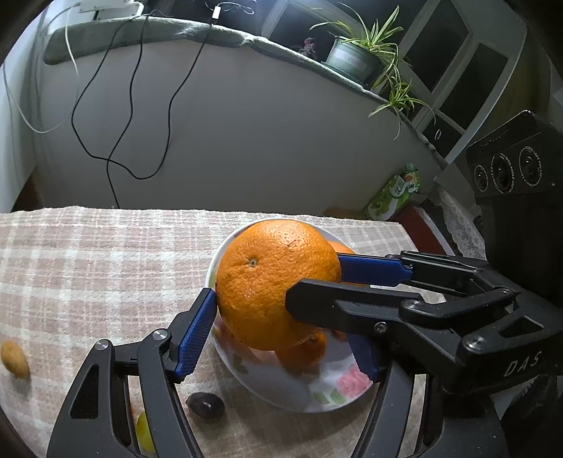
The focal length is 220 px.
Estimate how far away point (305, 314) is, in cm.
8.2
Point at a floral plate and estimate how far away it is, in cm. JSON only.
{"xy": [333, 384], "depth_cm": 13.5}
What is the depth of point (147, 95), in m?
0.282
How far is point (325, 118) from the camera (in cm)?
48.3
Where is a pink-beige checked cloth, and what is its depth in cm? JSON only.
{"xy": [106, 286], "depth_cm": 12.9}
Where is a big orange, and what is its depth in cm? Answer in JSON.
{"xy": [276, 253], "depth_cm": 10.0}
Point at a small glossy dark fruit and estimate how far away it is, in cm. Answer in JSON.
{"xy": [208, 406], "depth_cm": 9.7}
